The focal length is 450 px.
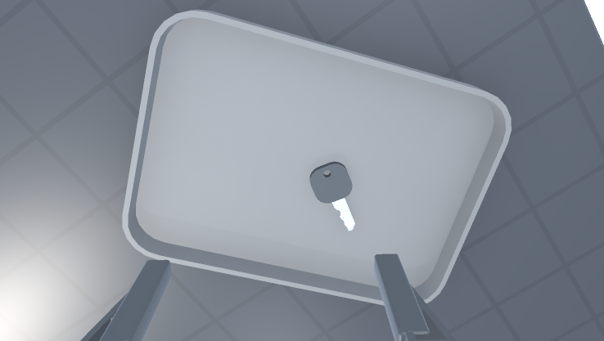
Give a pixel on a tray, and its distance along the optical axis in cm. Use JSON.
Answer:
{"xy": [289, 121], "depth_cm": 23.0}

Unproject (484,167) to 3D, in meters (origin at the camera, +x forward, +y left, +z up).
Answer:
(0.237, -0.095, 0.002)

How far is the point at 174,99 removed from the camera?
0.733 feet

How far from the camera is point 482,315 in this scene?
0.28 meters

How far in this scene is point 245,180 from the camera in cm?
24.1

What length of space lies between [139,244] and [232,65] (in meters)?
0.10

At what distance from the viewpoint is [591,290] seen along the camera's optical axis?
0.923ft

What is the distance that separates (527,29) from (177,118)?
7.06 inches

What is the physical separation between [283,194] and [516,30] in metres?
0.14

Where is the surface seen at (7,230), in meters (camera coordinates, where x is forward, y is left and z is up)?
(0.248, 0.159, -0.032)

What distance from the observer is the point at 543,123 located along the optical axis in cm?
24.0

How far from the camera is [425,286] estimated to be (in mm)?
265

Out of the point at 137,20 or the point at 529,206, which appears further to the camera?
the point at 529,206

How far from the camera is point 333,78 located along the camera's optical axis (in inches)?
8.80

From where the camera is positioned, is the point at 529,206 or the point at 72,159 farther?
the point at 529,206

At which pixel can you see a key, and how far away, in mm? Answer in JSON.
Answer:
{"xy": [333, 189], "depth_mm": 241}

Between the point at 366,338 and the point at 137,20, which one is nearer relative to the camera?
the point at 137,20

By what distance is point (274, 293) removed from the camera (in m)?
0.27

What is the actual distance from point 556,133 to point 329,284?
0.15 m
